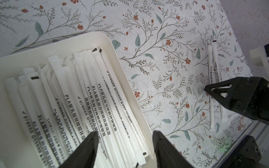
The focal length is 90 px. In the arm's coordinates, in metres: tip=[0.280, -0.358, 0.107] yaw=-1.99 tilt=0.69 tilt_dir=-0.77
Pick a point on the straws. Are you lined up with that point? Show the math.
Straws: pixel (87, 101)
Where the gripper would land, going straight down: (116, 118)
Error right in the image ≈ -0.053 m
Error up in the image ≈ 0.031 m
Image right, in the arm's axes = (cos(yaw), sin(yaw)) = (cos(-1.99), sin(-1.99)) = (-0.407, -0.913)
Image up, in the arm's axes = (-sin(yaw), cos(yaw)) = (0.913, -0.407)
Move = error right × image right + error up × image up = -0.053 × (-0.407, -0.913) + 0.031 × (0.913, -0.407) = (0.050, 0.036) m
New position = tip + move = (0.280, -0.358) + (0.050, 0.036) = (0.330, -0.322) m
Length of the move = √(0.050² + 0.036²) = 0.062 m
Lined up (within 0.02 m)? 0.062 ≥ 0.02, so no
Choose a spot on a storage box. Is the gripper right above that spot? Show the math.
Storage box: pixel (116, 58)
Where the gripper would land, going straight down: (116, 118)
Error right in the image ≈ -0.005 m
Error up in the image ≈ 0.105 m
Image right, in the arm's axes = (cos(yaw), sin(yaw)) = (cos(-1.99), sin(-1.99)) = (-0.407, -0.913)
Image up, in the arm's axes = (-sin(yaw), cos(yaw)) = (0.913, -0.407)
Move = error right × image right + error up × image up = -0.005 × (-0.407, -0.913) + 0.105 × (0.913, -0.407) = (0.098, -0.038) m
New position = tip + move = (0.280, -0.358) + (0.098, -0.038) = (0.378, -0.396) m
Length of the move = √(0.098² + (-0.038)²) = 0.105 m
Lined up (within 0.02 m)? 0.105 ≥ 0.02, so no
